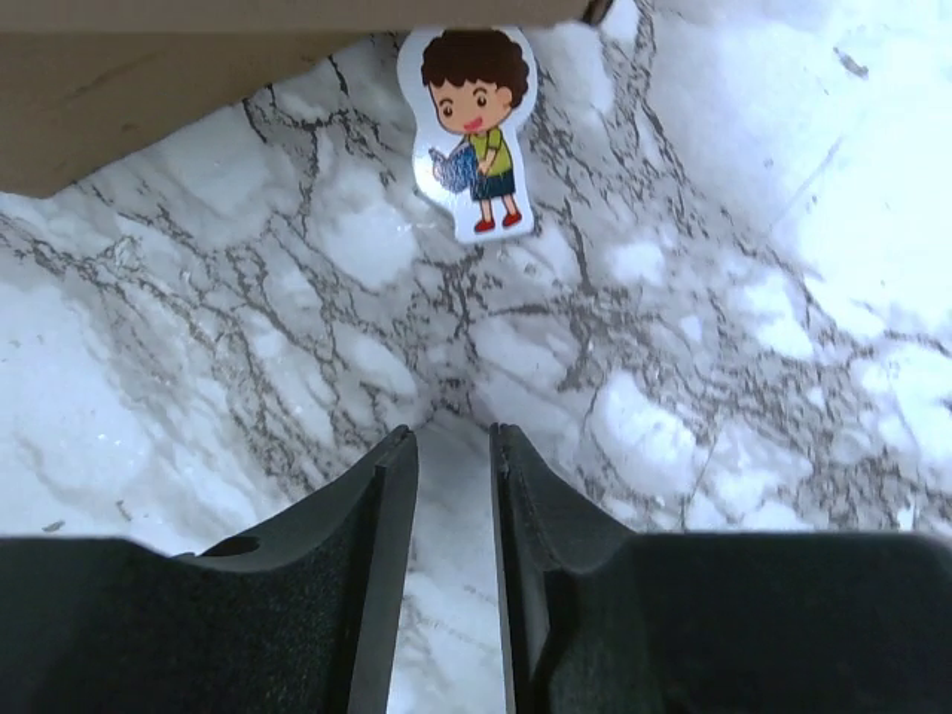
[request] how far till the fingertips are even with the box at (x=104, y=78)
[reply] Roughly 0.8 inches
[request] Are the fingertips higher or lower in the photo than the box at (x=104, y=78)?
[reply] Lower
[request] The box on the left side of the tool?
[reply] Yes
